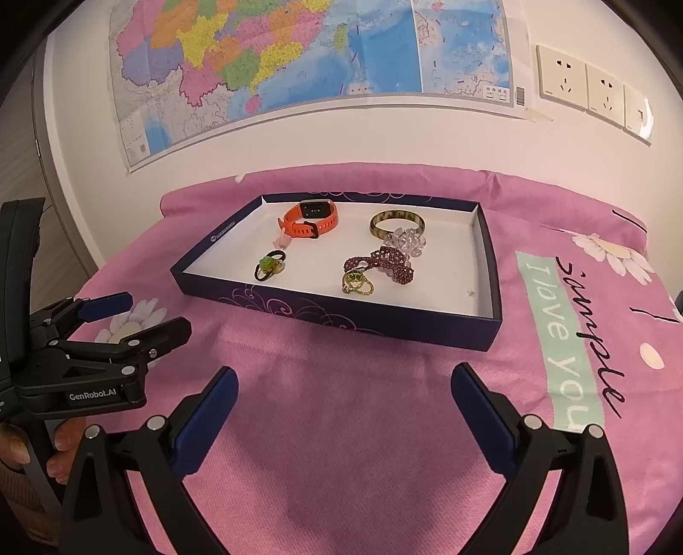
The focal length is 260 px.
As far as I can tell, the surface at (440, 428) is 12.5 centimetres from the camera.
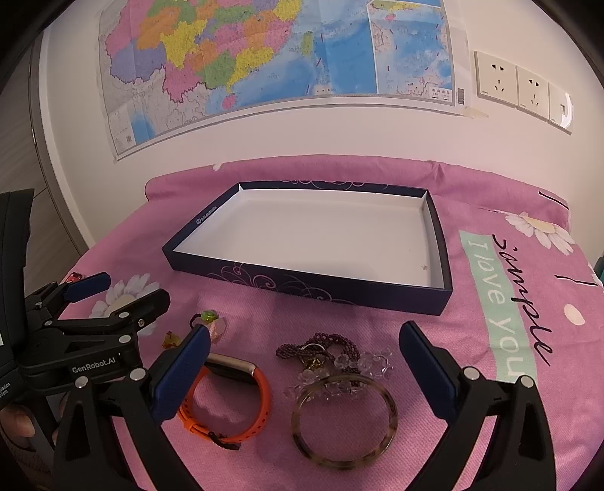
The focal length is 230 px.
As far as I can tell, the surface at (213, 132) is 41.6 centimetres from the camera.
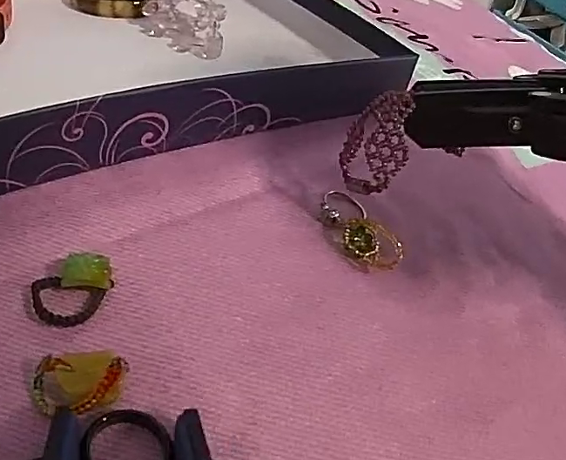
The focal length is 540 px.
As far as I can tell, the surface at (556, 151) is 15.3 centimetres from the camera.
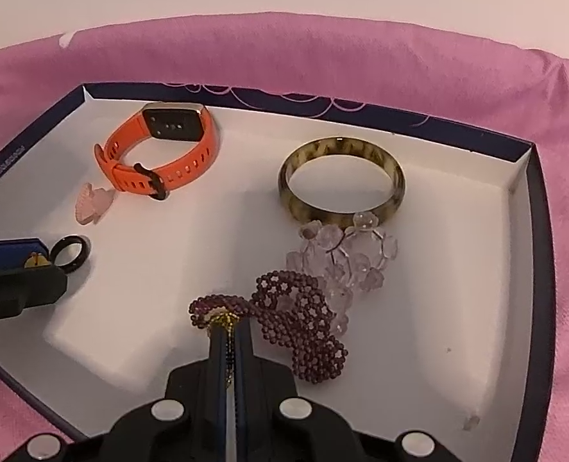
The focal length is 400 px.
As far as I can tell, the surface at (484, 103) is 23.9 centimetres from the camera.
